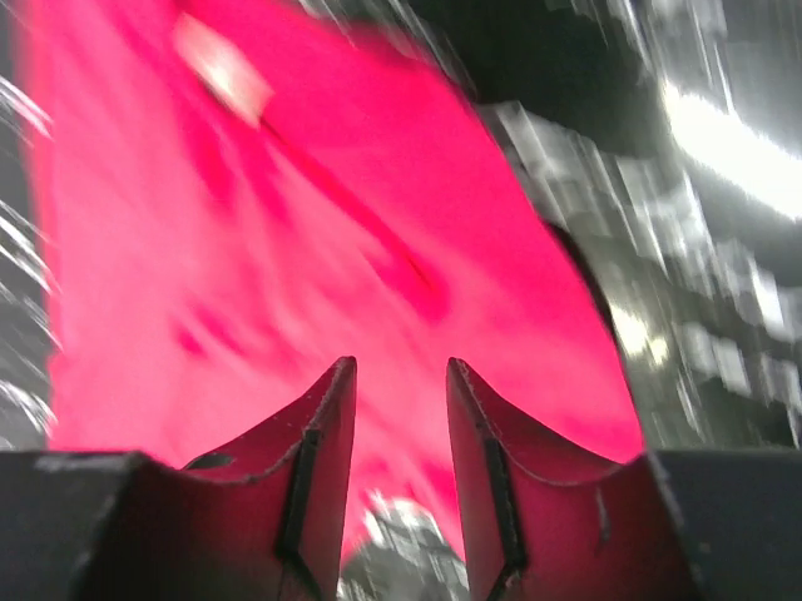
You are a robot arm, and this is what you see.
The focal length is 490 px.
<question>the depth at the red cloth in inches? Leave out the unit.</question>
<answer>11.1</answer>
